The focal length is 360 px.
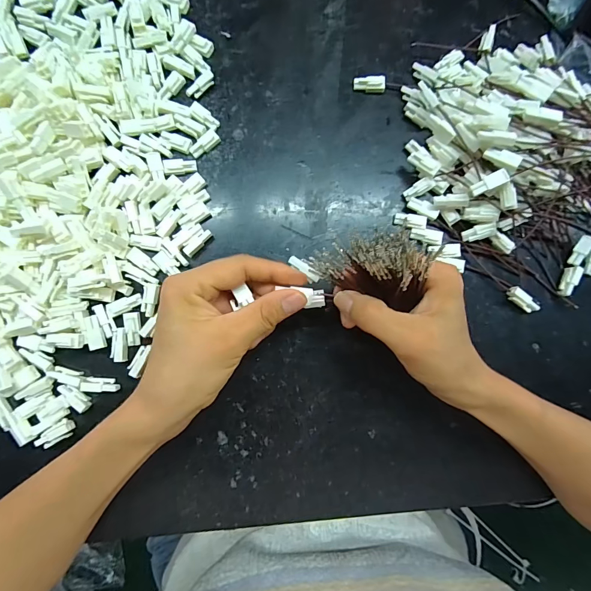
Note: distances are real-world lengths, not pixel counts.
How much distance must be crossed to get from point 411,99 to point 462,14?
10.0cm

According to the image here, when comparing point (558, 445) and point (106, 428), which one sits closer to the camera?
point (106, 428)

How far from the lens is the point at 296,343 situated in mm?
281

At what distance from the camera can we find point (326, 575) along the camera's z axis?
0.259m

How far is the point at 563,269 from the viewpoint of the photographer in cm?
30.0

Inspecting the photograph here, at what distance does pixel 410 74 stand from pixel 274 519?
1.228 feet

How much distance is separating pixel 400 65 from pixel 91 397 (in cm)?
36.6

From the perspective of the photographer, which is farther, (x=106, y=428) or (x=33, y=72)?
(x=33, y=72)

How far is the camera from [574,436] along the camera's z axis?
0.239 meters

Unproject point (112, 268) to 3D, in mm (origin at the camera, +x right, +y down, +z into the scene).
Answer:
(-132, -20, 258)

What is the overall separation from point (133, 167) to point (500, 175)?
27.3cm

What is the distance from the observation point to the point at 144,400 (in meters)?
0.207

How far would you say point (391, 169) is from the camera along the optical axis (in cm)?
29.8

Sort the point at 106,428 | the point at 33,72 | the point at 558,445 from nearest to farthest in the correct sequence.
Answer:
the point at 106,428
the point at 558,445
the point at 33,72

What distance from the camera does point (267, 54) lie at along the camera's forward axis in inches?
11.71

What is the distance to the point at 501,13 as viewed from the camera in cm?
31.5

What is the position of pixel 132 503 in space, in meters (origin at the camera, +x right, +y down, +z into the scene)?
(-0.119, 0.152, 0.262)

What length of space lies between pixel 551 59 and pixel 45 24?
1.353ft

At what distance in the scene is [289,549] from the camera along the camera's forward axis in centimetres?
31.3

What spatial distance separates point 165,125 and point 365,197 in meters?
0.167

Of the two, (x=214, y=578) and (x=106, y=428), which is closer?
(x=106, y=428)

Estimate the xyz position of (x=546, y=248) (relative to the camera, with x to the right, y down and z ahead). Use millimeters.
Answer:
(210, -39, 300)

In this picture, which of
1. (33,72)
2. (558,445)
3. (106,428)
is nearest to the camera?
(106,428)
